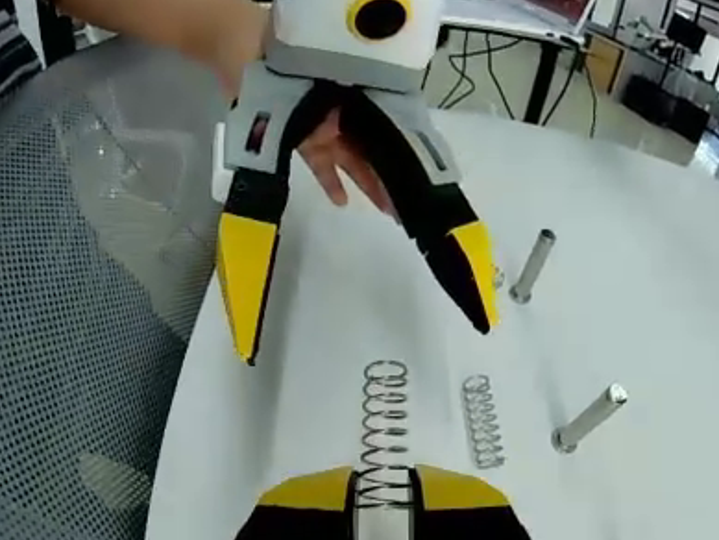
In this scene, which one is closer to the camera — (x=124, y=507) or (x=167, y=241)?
(x=124, y=507)

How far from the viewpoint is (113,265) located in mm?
224

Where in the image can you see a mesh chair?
(6, 326)

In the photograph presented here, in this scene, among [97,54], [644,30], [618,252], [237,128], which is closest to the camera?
[237,128]

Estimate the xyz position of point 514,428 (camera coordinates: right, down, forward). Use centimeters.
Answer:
(8.6, 8.6, 19.2)

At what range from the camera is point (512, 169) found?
40.9cm

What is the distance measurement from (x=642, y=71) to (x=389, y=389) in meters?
5.34

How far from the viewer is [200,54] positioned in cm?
20.3

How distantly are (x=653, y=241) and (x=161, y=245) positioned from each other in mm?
473

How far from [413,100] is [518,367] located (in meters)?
0.17

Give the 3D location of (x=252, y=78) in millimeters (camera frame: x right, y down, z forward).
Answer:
(-48, -87, 159)

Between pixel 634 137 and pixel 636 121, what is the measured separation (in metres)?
0.80

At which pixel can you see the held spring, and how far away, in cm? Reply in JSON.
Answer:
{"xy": [389, 429], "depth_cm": 18.8}

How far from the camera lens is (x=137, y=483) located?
168mm

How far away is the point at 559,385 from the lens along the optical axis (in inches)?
8.34

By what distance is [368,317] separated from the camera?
0.24 meters

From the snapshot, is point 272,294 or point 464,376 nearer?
point 464,376

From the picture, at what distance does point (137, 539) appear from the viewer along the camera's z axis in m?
0.14

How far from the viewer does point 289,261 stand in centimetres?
27.9
